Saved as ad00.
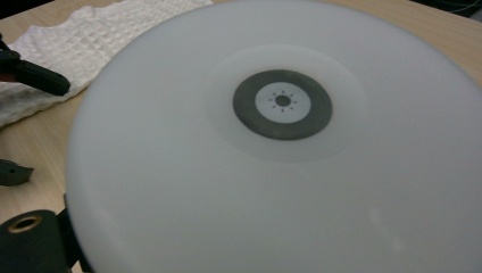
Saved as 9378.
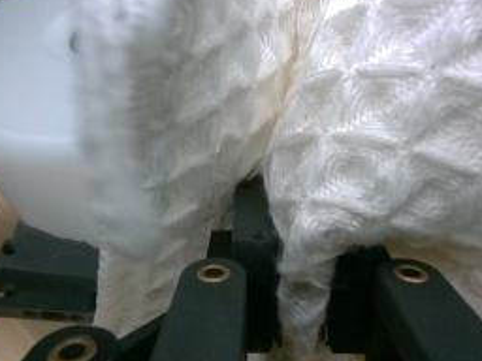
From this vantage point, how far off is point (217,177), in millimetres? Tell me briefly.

In camera coordinates, point (217,177) has a depth of 84 mm.

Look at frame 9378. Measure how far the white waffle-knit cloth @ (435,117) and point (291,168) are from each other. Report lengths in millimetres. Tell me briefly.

The white waffle-knit cloth @ (435,117) and point (291,168) are 26 mm apart.

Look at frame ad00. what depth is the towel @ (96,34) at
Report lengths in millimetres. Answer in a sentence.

The picture puts the towel @ (96,34) at a depth of 315 mm.

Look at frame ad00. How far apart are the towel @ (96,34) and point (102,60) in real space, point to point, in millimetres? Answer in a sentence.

The vector from the towel @ (96,34) to point (102,60) has a length of 62 mm.

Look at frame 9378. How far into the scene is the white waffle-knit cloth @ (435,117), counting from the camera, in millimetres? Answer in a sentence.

The camera is separated from the white waffle-knit cloth @ (435,117) by 65 mm.

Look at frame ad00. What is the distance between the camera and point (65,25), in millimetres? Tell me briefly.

From the lens, point (65,25) is about 331 mm away.

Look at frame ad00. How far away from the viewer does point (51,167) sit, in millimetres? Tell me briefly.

The picture puts point (51,167) at a depth of 205 mm.

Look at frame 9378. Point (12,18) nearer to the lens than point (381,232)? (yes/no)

no

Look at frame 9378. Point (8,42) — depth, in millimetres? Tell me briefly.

The range from the camera to point (8,42) is 99 mm.

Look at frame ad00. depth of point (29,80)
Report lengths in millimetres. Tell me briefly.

The camera sees point (29,80) at a depth of 231 mm.

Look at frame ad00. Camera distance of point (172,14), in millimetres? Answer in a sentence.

Seen from the camera, point (172,14) lies at a depth of 338 mm.

